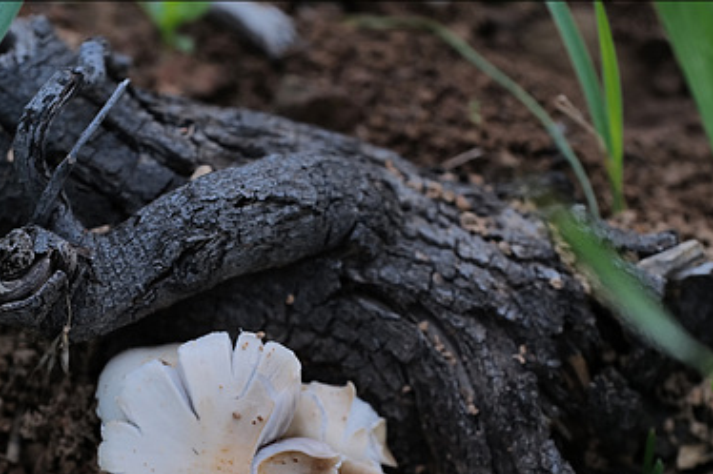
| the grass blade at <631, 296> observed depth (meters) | 0.229 |
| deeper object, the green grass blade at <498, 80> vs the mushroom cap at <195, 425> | green grass blade |
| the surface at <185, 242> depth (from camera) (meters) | 0.264 |
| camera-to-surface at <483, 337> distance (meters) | 0.277 |
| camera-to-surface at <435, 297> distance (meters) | 0.279 |
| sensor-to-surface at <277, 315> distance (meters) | 0.278 |
